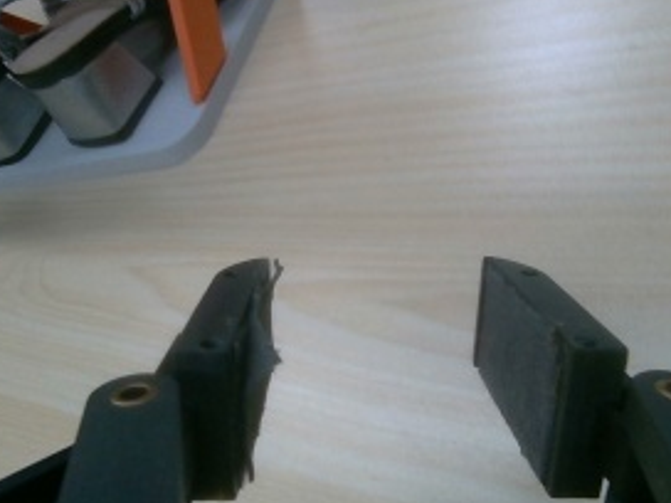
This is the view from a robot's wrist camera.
closer to camera: the surface at (598, 279) or the surface at (558, 139)? Use a full sentence.
Measured from the camera, the closer of the surface at (598, 279) and the surface at (558, 139) is the surface at (598, 279).

Along the viewing direction, how far away is the surface at (90, 139)? Use a full sentence.
The surface at (90, 139) sits 303 millimeters from the camera.

Which one is more distant from the lens: the surface at (558, 329) or the surface at (208, 265)? Use a full sentence.
In this photo, of the surface at (558, 329) and the surface at (208, 265), the more distant one is the surface at (208, 265).

What depth would a depth sensor at the camera report for the surface at (294, 166)? Use a full sentence.
The distance between the lens and the surface at (294, 166) is 245 millimeters.

What depth would a depth sensor at the camera report for the surface at (635, 149)? Use a full sentence.
The surface at (635, 149) sits 175 millimeters from the camera.

Q: distance between the surface at (635, 149) and the surface at (90, 139)? Use a full sentence.
Taking depth into account, the surface at (635, 149) and the surface at (90, 139) are 270 millimeters apart.

How far from the surface at (294, 166) is the surface at (558, 139)? Use a full sentence.
Measured point to point, the surface at (558, 139) and the surface at (294, 166) are 111 millimeters apart.

how far the surface at (208, 265) from the surface at (558, 329)
Use a full sentence.
The surface at (208, 265) and the surface at (558, 329) sit about 181 millimeters from each other.

